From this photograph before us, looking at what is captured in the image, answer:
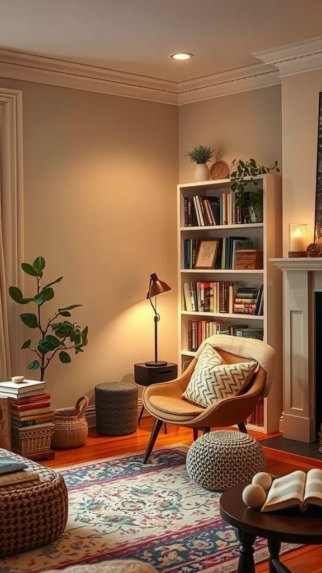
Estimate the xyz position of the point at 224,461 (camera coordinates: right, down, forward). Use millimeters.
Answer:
(337, 928, 3734)

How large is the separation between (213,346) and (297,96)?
1810 millimetres

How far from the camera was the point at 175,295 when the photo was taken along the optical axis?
5984 millimetres

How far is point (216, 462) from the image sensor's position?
12.3ft

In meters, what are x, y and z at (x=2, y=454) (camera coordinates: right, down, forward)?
(-0.80, 0.84, 3.53)

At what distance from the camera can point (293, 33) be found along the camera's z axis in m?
4.51

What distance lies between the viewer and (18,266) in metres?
4.96

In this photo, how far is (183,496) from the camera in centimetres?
383

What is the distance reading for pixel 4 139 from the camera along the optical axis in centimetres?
492

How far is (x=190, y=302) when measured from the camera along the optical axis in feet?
18.8

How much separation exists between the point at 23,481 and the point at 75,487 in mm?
863

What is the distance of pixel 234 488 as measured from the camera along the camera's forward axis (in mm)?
2768

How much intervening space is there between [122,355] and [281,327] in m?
1.33

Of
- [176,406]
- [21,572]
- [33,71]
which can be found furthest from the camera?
[33,71]

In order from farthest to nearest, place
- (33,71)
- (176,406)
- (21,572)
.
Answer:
(33,71) > (176,406) > (21,572)

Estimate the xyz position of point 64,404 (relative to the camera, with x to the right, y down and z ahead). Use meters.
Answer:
(-0.72, 0.88, 5.27)

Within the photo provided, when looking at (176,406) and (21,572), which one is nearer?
(21,572)

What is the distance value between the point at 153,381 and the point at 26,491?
226 cm

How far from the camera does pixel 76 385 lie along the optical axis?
533 centimetres

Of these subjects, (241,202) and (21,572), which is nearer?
(21,572)

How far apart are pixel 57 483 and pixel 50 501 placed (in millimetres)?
106

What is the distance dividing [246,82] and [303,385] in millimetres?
2339
